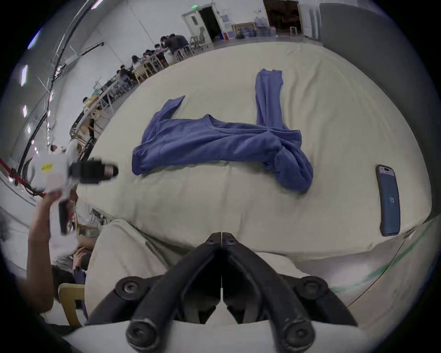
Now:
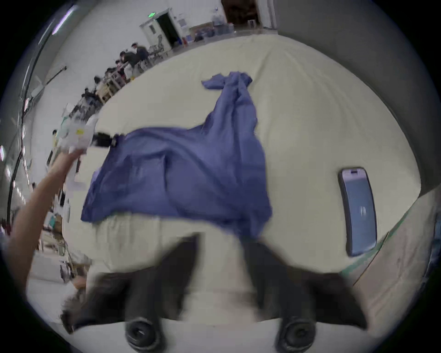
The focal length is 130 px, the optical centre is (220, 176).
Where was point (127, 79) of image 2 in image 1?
[167, 64]
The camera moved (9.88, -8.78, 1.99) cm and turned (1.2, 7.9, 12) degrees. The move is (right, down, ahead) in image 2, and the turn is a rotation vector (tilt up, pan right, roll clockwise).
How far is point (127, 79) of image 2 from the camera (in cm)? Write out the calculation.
Match in image 1: (167, 64)
Lens distortion: too large to triangulate
Depth ≈ 315.8 cm
